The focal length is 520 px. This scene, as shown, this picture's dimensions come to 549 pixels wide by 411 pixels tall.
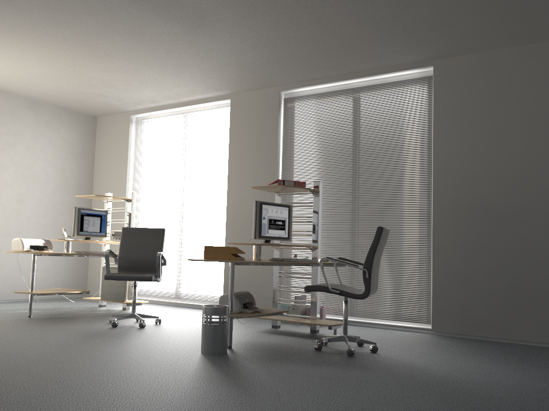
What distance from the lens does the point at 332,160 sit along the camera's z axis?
21.1ft

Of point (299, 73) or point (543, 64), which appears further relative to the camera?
point (299, 73)

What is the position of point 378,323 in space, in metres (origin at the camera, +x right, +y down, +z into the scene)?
(1.17, 1.33, 5.86)

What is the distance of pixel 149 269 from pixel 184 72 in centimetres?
246

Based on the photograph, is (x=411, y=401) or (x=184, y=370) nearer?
(x=411, y=401)

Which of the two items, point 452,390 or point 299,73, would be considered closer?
point 452,390

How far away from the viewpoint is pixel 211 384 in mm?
3139

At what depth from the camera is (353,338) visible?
4437 millimetres

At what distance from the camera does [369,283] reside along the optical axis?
4.21 m

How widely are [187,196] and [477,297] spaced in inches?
170

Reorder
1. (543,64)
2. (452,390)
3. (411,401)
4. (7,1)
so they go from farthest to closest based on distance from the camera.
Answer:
(543,64) > (7,1) > (452,390) > (411,401)

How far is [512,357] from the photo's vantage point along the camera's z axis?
14.3 feet

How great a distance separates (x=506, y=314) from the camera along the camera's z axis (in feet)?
17.0

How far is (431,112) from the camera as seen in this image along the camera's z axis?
5846 mm

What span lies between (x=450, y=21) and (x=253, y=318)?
390cm

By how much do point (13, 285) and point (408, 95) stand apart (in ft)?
19.7

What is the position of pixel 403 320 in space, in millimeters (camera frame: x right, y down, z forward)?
(1432, 1273, 5793)

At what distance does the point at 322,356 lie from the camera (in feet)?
13.5

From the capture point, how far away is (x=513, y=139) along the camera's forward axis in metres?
5.30

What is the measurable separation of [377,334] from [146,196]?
14.2 ft

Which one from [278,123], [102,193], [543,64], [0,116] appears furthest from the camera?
[102,193]

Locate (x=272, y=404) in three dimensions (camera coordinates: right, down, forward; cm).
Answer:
(-1, 106, 277)

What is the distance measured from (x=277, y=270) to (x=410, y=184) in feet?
5.86
